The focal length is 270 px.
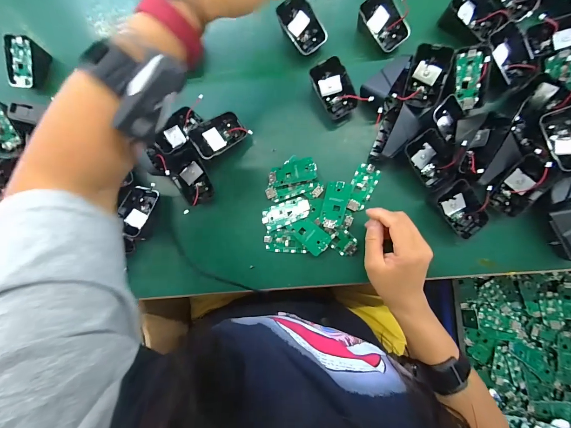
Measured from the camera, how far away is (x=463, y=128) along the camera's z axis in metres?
0.31

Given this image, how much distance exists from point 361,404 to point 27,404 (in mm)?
200

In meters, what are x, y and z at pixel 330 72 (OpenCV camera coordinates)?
(0.057, -0.179, 0.335)

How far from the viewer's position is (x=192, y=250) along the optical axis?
398 mm

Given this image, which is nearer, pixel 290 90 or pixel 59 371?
pixel 59 371

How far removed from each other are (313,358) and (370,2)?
41.8cm

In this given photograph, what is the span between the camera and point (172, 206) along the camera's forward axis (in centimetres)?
39.0

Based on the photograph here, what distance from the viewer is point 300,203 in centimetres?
35.4

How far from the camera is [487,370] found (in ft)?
1.59

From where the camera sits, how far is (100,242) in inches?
7.87

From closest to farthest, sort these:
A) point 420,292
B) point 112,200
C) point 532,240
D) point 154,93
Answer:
1. point 154,93
2. point 112,200
3. point 420,292
4. point 532,240

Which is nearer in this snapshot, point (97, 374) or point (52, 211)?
point (97, 374)

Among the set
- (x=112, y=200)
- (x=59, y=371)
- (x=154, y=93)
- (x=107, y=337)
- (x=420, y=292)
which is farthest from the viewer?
(x=420, y=292)

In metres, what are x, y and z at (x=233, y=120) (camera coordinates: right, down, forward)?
(-0.070, -0.125, 0.356)

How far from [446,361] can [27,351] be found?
379 mm

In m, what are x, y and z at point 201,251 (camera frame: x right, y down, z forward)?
(-0.126, 0.056, 0.396)

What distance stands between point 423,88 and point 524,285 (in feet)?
1.45

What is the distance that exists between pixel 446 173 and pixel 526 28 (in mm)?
205

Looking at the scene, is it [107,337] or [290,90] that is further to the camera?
[290,90]

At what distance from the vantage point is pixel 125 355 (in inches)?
7.17

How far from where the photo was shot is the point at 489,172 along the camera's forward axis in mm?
305

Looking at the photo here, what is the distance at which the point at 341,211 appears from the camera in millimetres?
341

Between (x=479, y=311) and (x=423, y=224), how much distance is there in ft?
0.92
